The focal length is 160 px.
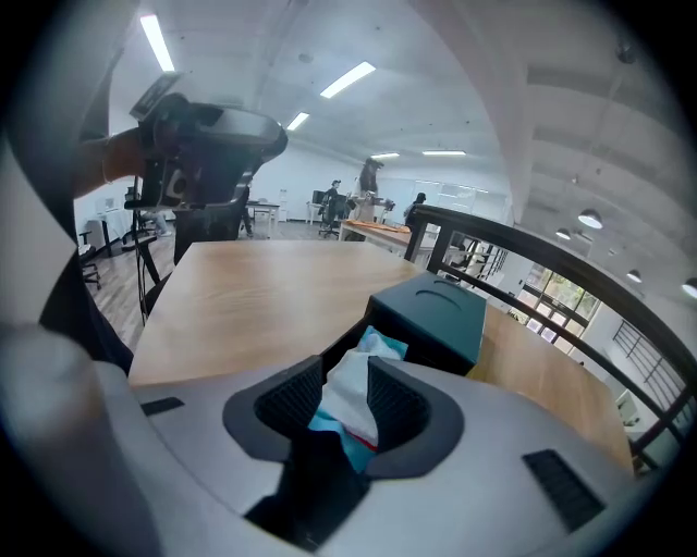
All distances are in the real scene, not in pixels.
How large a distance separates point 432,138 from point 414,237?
18.268 feet

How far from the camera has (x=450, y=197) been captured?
4.58 m

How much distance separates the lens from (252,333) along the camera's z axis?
0.686 feet

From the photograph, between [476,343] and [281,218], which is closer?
[476,343]

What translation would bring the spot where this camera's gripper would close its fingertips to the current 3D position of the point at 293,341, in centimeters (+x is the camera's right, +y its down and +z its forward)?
(-6.9, 4.0, 11.1)

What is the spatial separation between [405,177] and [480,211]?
2961 millimetres

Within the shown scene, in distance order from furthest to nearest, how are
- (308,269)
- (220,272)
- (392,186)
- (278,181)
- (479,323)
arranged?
(392,186) > (278,181) > (308,269) > (220,272) > (479,323)

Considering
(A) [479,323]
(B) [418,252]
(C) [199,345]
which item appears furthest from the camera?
(B) [418,252]

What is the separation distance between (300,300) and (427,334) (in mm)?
226

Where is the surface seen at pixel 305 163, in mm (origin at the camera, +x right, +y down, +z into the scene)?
(-1537, -4145, 5274)

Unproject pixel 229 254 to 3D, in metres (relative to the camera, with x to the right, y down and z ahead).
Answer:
(-0.353, -0.065, 0.428)

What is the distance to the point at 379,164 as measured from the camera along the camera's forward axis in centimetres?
173.9

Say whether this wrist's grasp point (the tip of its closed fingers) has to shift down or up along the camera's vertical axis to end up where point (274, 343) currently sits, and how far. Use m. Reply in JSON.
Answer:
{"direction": "down", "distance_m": 0.040}

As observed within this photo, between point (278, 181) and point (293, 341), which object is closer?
point (293, 341)

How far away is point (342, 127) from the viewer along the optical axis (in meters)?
4.44

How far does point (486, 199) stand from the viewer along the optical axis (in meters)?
3.89

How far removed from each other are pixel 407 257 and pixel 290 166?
241.52 inches

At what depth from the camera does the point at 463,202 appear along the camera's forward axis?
14.253ft

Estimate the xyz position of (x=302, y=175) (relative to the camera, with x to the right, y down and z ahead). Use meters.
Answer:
(-1.661, -3.710, 5.410)

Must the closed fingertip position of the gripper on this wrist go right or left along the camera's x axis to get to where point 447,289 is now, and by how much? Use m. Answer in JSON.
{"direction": "right", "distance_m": 0.209}

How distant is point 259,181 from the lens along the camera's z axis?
4.68 meters

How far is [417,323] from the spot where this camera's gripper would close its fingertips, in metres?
0.12

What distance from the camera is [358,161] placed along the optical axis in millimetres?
6226

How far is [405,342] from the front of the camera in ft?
0.64

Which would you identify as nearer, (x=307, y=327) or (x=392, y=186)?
(x=307, y=327)

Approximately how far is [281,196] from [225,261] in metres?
6.08

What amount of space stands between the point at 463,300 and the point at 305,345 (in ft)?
0.94
